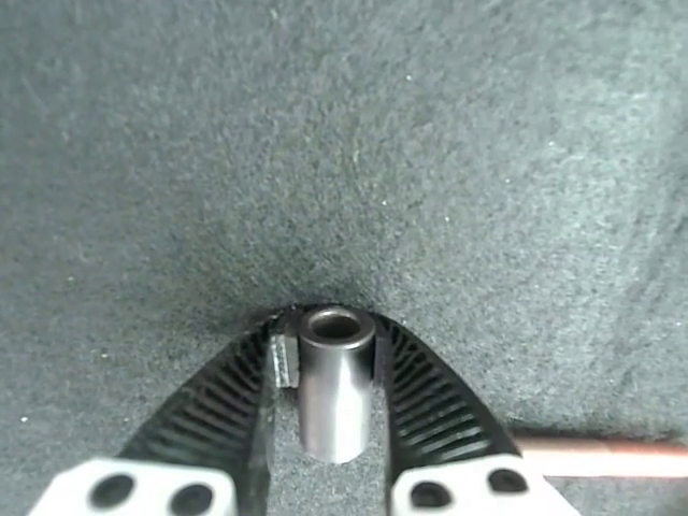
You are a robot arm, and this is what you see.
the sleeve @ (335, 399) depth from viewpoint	118 mm
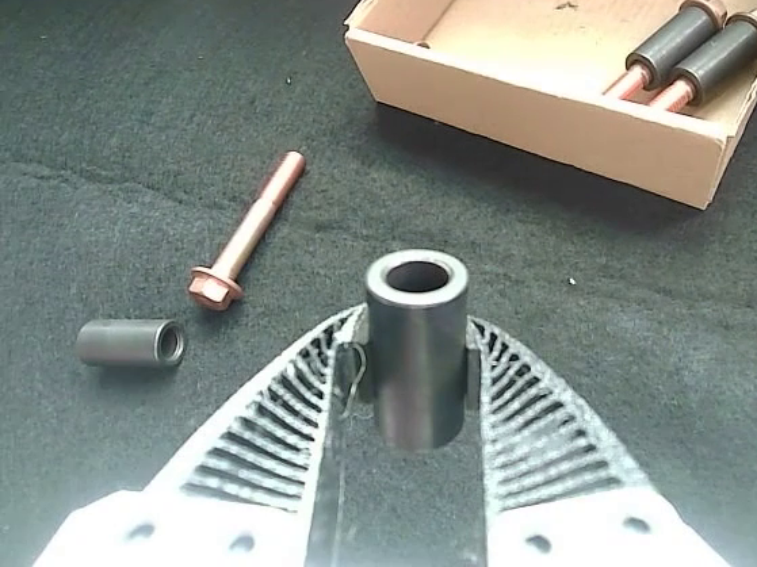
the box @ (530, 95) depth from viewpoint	230 mm
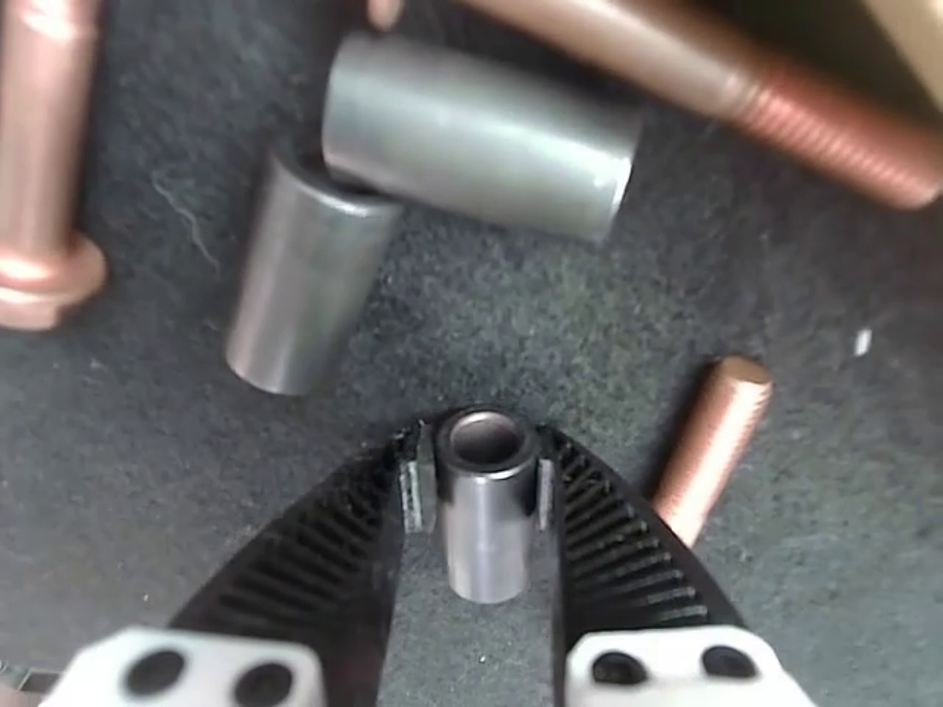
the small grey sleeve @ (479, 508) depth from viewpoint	118 mm
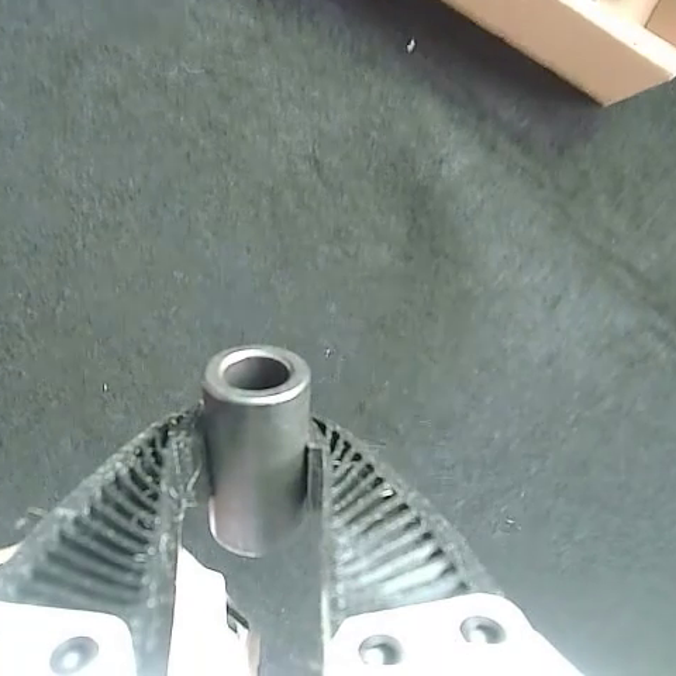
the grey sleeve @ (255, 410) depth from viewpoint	107 mm
